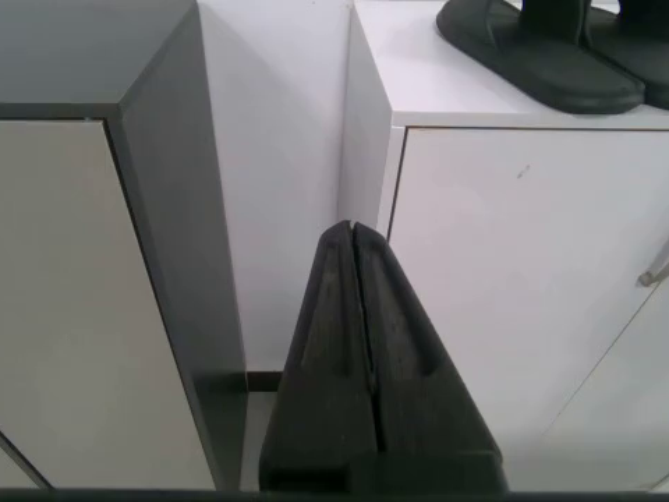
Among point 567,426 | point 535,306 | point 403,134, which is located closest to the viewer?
point 403,134

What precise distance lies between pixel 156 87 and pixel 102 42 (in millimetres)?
44

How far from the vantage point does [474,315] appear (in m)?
0.333

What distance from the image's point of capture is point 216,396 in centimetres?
50.2

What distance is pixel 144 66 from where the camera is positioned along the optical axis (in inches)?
10.24

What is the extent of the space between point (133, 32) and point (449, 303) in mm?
280

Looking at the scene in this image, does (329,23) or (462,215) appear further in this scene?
(329,23)

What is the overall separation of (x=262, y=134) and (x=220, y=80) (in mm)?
67

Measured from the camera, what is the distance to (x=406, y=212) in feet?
0.869

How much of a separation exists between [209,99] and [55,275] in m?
0.221

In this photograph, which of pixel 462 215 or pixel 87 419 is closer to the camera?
pixel 462 215

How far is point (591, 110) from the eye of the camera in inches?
9.09

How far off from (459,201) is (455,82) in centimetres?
6.4

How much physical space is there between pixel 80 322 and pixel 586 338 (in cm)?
38.5

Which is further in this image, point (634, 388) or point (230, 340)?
point (230, 340)

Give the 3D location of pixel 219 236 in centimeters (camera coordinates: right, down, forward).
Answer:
(-12.6, -1.6, 49.5)

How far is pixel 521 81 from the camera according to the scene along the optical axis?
0.245 meters

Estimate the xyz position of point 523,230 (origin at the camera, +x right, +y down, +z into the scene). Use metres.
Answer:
(0.114, -0.012, 0.280)

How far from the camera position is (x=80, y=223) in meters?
0.265

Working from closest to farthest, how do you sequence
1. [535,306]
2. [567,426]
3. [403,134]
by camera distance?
[403,134], [535,306], [567,426]

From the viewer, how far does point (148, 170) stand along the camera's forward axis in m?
0.269

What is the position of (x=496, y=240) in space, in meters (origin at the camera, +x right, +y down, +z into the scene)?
(0.099, -0.006, 0.284)

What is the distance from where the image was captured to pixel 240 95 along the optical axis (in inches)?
16.97
